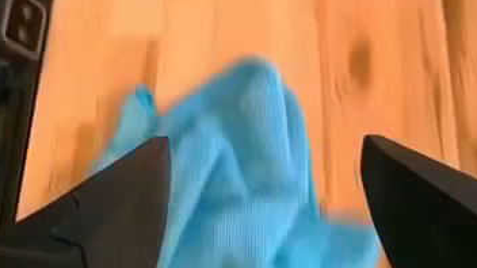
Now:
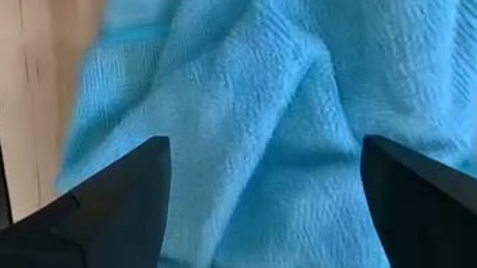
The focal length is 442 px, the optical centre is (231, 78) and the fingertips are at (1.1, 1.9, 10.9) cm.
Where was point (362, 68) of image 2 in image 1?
[249, 151]
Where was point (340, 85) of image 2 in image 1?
[238, 160]
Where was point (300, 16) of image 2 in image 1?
[215, 129]
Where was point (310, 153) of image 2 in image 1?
[225, 197]
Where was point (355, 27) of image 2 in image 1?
[244, 133]
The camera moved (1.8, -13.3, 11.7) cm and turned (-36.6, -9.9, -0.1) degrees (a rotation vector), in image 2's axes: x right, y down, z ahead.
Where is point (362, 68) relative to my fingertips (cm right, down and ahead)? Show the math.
In image 1: (249, 151)
Lens distortion: small
Corrected for the turn = (249, 151) rotated by (36.6, 9.9, 0.1) degrees = (336, -152)
Parallax in y = -152 - 68 = -220 px
Pixels from centre = -152 - 78 = -230 px
Depth = (focal length * move down - pixels from centre * move ahead) / parallax = (442 * (-13.3) - (-230) * 11.7) / (-220) = (-5878.6 - (-2691)) / (-220) = -3187.6 / (-220) = 14.5 cm
Right of the camera = (x - centre x) * depth / focal length = (362 - 231) * 14.5 / 442 = 4.3 cm
Down from the camera = (y - centre y) * depth / focal length = (68 - 78) * 14.5 / 442 = -0.3 cm
From the fingertips = (right, down, depth) - fingertips = (4.3, -0.3, 14.5) - (1.1, 1.9, 10.9) = (3.2, -2.2, 3.6) cm
Would closing now pinch that exact spot? no
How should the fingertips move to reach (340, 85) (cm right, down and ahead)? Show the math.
In image 1: (238, 160)
Lens distortion: small
Corrected for the turn = (238, 160) rotated by (36.6, 9.9, 0.1) degrees = (323, -140)
Parallax in y = -140 - 85 = -225 px
Pixels from centre = -140 - 78 = -218 px
Depth = (focal length * move down - pixels from centre * move ahead) / parallax = (442 * (-13.3) - (-218) * 11.7) / (-225) = (-5878.6 - (-2550.6)) / (-225) = -3328 / (-225) = 14.8 cm
Right of the camera = (x - centre x) * depth / focal length = (340 - 231) * 14.8 / 442 = 3.6 cm
Down from the camera = (y - centre y) * depth / focal length = (85 - 78) * 14.8 / 442 = 0.2 cm
From the fingertips = (right, down, depth) - fingertips = (3.6, 0.2, 14.8) - (1.1, 1.9, 10.9) = (2.5, -1.7, 3.9) cm
Would closing now pinch that exact spot? no
